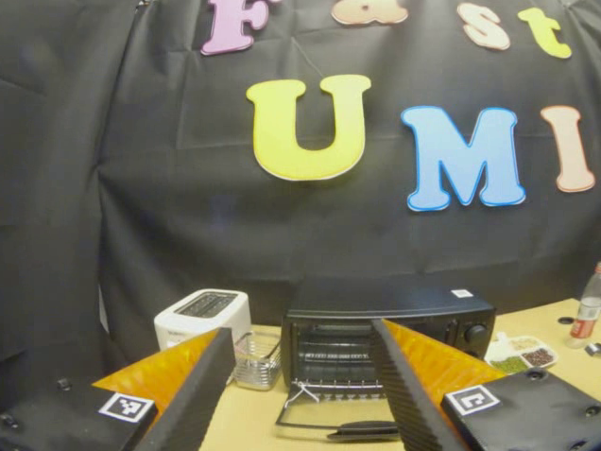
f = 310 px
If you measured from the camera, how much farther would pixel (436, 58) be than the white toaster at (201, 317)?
22cm
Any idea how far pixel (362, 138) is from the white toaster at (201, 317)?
62cm
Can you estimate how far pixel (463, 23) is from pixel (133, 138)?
123cm
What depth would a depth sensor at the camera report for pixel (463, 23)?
71cm
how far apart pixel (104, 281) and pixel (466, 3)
177cm
